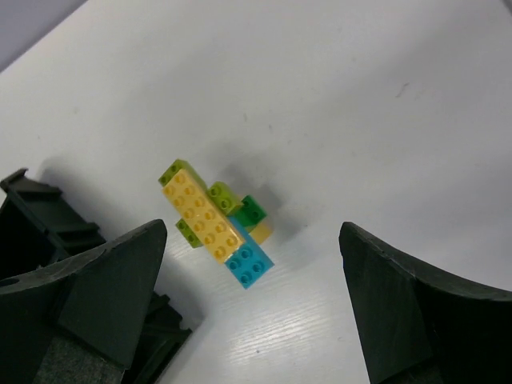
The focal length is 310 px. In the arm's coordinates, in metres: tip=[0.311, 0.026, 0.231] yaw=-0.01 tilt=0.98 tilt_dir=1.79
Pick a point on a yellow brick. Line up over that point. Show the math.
Yellow brick: pixel (205, 219)
Spot straight below the gripper: (324, 219)
Gap right in the image ≈ -0.096 m
Gap up in the image ≈ 0.001 m
Image right, in the arm's axes = (cos(yaw), sin(yaw)) = (cos(-0.01), sin(-0.01)) = (1.000, -0.010)
Image up, in the arm's axes = (-sin(yaw), cos(yaw)) = (0.010, 1.000)
Move = gap right * image right + gap up * image up = -0.096 * (1.000, -0.010) + 0.001 * (0.010, 1.000) = (-0.096, 0.002) m
Goal = tip + move = (0.311, 0.026) + (-0.096, 0.002) = (0.215, 0.028) m
Length of the move = sqrt((-0.096)^2 + 0.002^2) = 0.096 m
Lined up before the move (within 0.02 m)? 0.096 >= 0.02, so no
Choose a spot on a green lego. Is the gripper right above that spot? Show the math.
Green lego: pixel (221, 194)
Spot straight below the gripper: (324, 219)
Gap right in the image ≈ -0.085 m
Gap up in the image ≈ 0.026 m
Image right, in the arm's axes = (cos(yaw), sin(yaw)) = (cos(-0.01), sin(-0.01)) = (1.000, -0.010)
Image up, in the arm's axes = (-sin(yaw), cos(yaw)) = (0.010, 1.000)
Move = gap right * image right + gap up * image up = -0.085 * (1.000, -0.010) + 0.026 * (0.010, 1.000) = (-0.085, 0.027) m
Goal = tip + move = (0.311, 0.026) + (-0.085, 0.027) = (0.226, 0.053) m
Length of the move = sqrt((-0.085)^2 + 0.027^2) = 0.089 m
Lined up (within 0.02 m)? 0.089 >= 0.02, so no
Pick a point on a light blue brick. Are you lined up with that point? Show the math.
Light blue brick: pixel (250, 262)
Spot straight below the gripper: (324, 219)
Gap right in the image ≈ -0.056 m
Gap up in the image ≈ -0.038 m
Image right, in the arm's axes = (cos(yaw), sin(yaw)) = (cos(-0.01), sin(-0.01)) = (1.000, -0.010)
Image up, in the arm's axes = (-sin(yaw), cos(yaw)) = (0.010, 1.000)
Move = gap right * image right + gap up * image up = -0.056 * (1.000, -0.010) + (-0.038) * (0.010, 1.000) = (-0.056, -0.037) m
Goal = tip + move = (0.311, 0.026) + (-0.056, -0.037) = (0.255, -0.011) m
Length of the move = sqrt((-0.056)^2 + (-0.037)^2) = 0.067 m
Lined up (within 0.02 m)? 0.067 >= 0.02, so no
